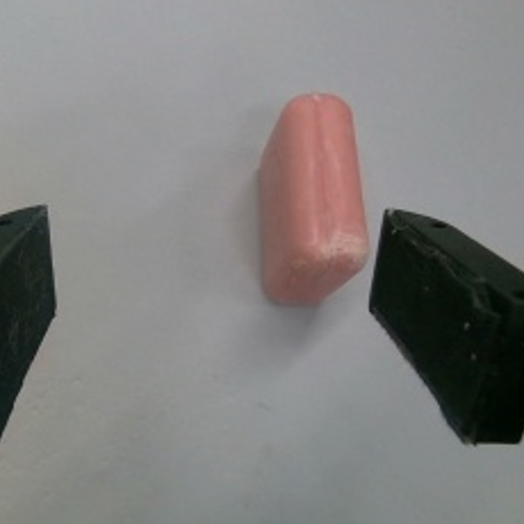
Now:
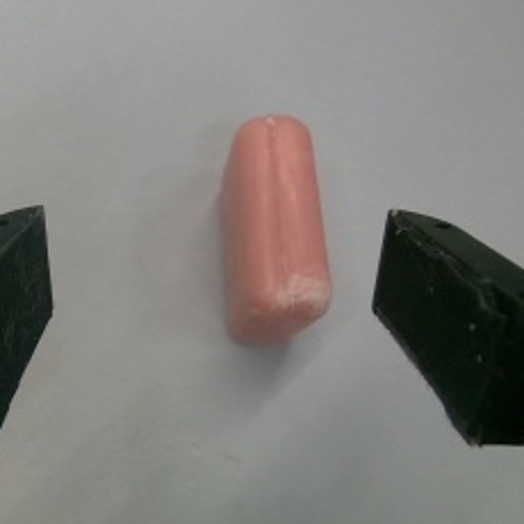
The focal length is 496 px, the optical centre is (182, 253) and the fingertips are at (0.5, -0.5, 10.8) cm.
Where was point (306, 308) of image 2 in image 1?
[346, 261]
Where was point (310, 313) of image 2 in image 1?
[350, 266]
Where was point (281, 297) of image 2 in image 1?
[324, 249]
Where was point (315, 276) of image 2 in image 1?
[354, 233]
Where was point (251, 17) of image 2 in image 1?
[290, 13]
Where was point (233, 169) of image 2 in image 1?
[278, 141]
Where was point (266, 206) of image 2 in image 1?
[312, 169]
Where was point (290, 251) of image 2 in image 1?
[333, 210]
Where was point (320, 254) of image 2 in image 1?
[358, 214]
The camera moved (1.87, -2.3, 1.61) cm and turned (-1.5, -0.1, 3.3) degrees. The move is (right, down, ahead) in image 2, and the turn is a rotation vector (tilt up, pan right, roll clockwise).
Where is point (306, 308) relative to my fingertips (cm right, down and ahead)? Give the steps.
Same point in image 1: (346, 261)
Lens distortion: small
With the camera's turn undone = (346, 261) rotated by (1.5, 0.1, -3.3) degrees = (347, 239)
Disparity in y = 239 − 308 = -69 px
Pixels from centre = 239 − 253 = -14 px
Depth = (focal length × move down − pixels from centre × move ahead) / disparity = (496 × (-2.3) − (-14) × 1.61) / (-69) = (-1140.8 − (-22.54)) / (-69) = -1118.26 / (-69) = 16.2 cm
Right of the camera = (x − centre x) × depth / focal length = (306 − 182) × 16.2 / 496 = 4.0 cm
Down from the camera = (y − centre y) × depth / focal length = (308 − 253) × 16.2 / 496 = 1.8 cm
Offset = (right, down, depth) − fingertips = (4.0, 1.8, 16.2) − (0.5, -0.5, 10.8) = (3.5, 2.3, 5.4) cm
Between the fingers? no
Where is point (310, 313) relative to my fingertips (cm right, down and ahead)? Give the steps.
Same point in image 1: (350, 266)
Lens distortion: small
With the camera's turn undone = (350, 266) rotated by (1.5, 0.1, -3.3) degrees = (351, 243)
Disparity in y = 243 − 313 = -70 px
Pixels from centre = 243 − 253 = -10 px
Depth = (focal length × move down − pixels from centre × move ahead) / disparity = (496 × (-2.3) − (-10) × 1.61) / (-70) = (-1140.8 − (-16.1)) / (-70) = -1124.7 / (-70) = 16.1 cm
Right of the camera = (x − centre x) × depth / focal length = (310 − 182) × 16.1 / 496 = 4.2 cm
Down from the camera = (y − centre y) × depth / focal length = (313 − 253) × 16.1 / 496 = 1.9 cm
Offset = (right, down, depth) − fingertips = (4.2, 1.9, 16.1) − (0.5, -0.5, 10.8) = (3.7, 2.4, 5.3) cm
Between the fingers? no
